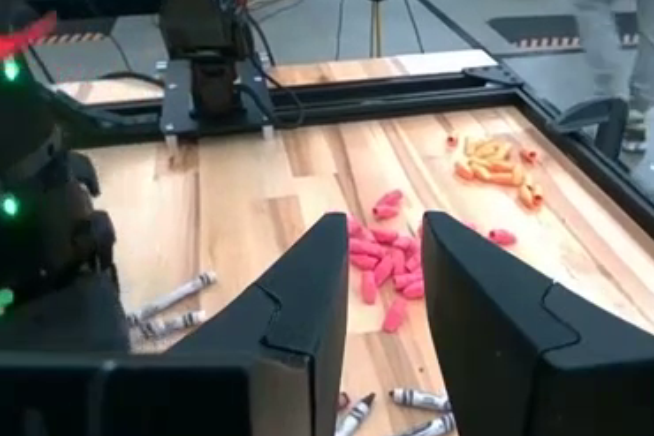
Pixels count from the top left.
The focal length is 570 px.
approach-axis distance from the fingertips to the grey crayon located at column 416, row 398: 0.180 metres
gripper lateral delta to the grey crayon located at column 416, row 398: right by 0.040 metres
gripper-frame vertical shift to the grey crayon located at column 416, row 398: down by 0.224 metres
